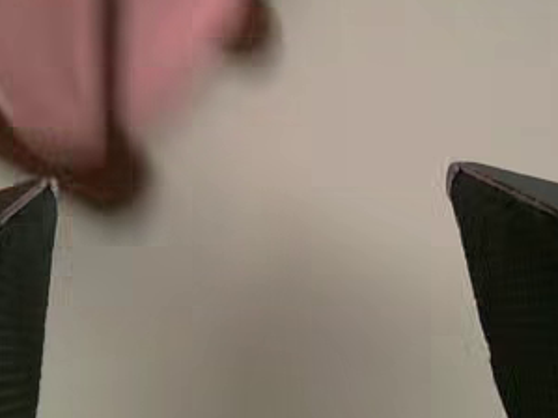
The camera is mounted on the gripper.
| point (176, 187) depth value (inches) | 10.4 |
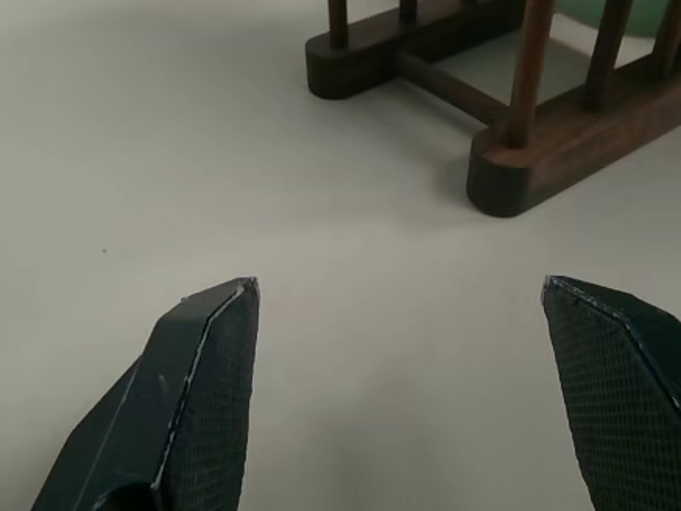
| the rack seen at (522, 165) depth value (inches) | 7.2 |
